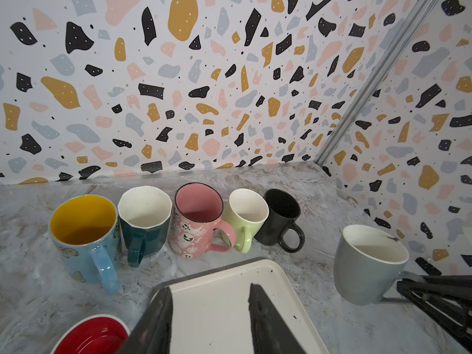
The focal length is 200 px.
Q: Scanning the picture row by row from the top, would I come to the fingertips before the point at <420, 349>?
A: Yes
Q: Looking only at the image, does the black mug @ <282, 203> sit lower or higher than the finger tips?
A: Higher
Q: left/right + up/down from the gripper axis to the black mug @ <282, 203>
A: Right: 17.0 cm, down: 16.3 cm
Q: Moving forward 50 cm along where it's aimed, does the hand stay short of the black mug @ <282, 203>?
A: No
